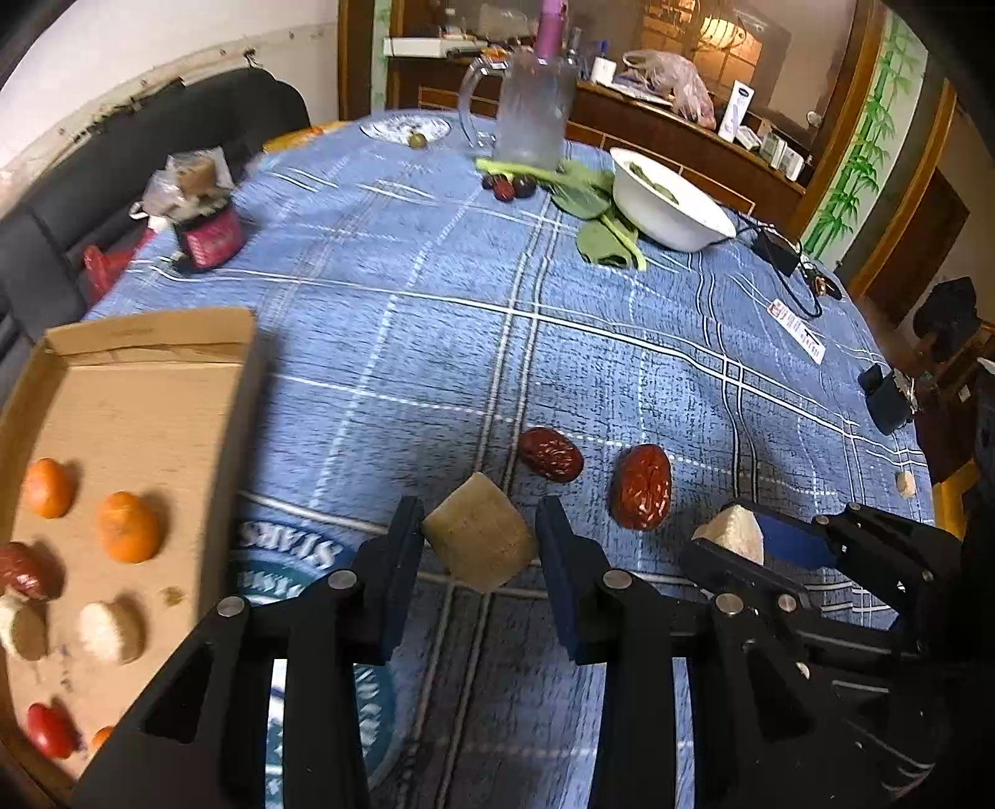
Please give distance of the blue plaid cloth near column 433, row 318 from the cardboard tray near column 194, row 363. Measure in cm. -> Around 15.2 centimeters, point to point.
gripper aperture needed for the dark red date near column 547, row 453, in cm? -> 2.1 centimeters
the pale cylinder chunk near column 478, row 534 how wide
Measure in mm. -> It's about 26 millimeters across.
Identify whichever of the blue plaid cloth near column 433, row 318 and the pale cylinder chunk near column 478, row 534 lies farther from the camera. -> The blue plaid cloth is further away.
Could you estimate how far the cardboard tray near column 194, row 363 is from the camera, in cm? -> I'd say 18.4 centimeters.
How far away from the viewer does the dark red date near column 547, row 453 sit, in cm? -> 17.0 centimeters, roughly.
